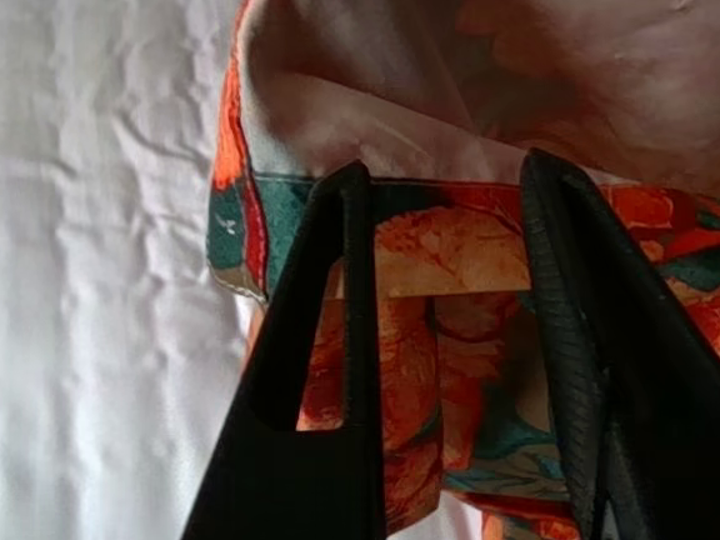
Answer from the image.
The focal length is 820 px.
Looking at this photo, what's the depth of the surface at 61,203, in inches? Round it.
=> Estimated at 27 in.
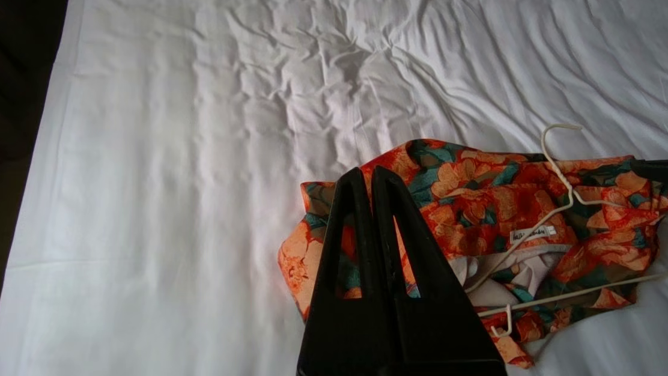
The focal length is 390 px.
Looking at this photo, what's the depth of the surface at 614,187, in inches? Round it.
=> Estimated at 20 in.
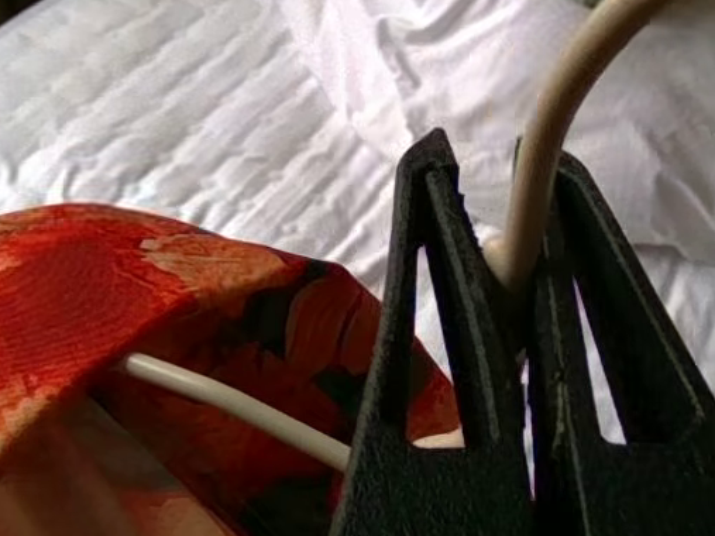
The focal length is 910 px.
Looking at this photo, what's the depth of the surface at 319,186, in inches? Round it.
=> Estimated at 45 in.
